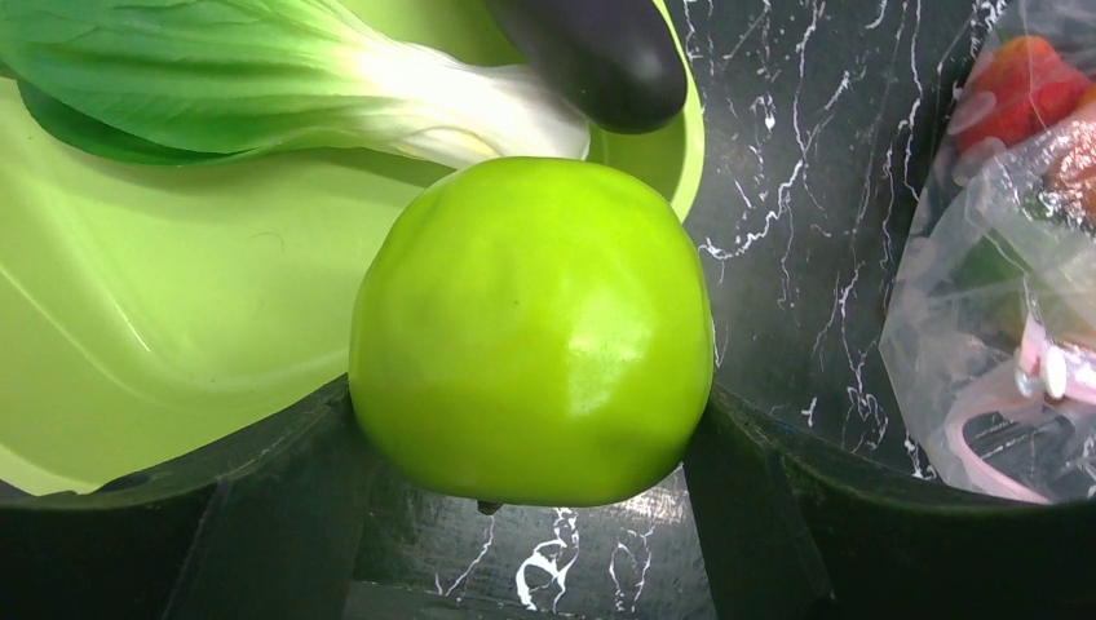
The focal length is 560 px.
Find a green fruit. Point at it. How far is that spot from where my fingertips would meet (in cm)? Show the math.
Where the fingertips would meet: at (529, 382), depth ≈ 14.9 cm
Green fruit: at (530, 339), depth ≈ 9.0 cm
Forward = object depth - fingertip depth = 9.0 - 14.9 = -5.9 cm
Right of the fingertips ≈ 0.1 cm
Down from the fingertips ≈ -1.4 cm
Distance = √(forward² + right² + down²) = √((-5.9)² + 0.1² + (-1.4)²) = 6.1 cm
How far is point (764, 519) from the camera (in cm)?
9.2
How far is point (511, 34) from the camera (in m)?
0.214
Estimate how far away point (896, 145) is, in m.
0.325
